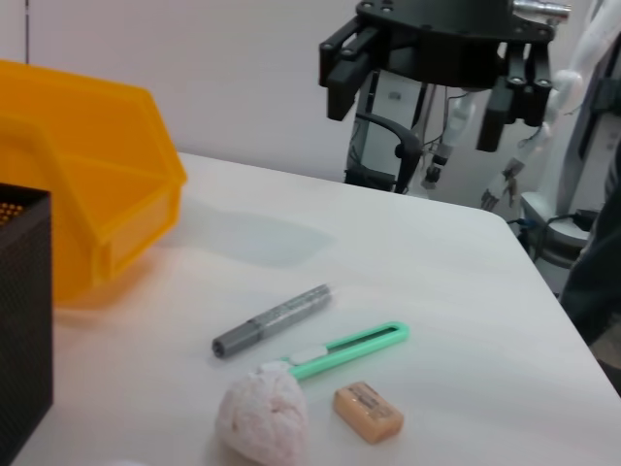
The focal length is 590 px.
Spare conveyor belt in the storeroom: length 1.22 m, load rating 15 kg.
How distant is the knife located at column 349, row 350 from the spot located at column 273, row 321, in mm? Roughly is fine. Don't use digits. Fifty-two millimetres
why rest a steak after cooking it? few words So the juices redistribute
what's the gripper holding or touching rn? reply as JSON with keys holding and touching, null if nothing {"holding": null, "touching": null}
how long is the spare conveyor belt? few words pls 1.22 m
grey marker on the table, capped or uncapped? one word Capped
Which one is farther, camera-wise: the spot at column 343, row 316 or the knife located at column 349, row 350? The spot at column 343, row 316
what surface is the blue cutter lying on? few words White tabletop, but the cutter is green
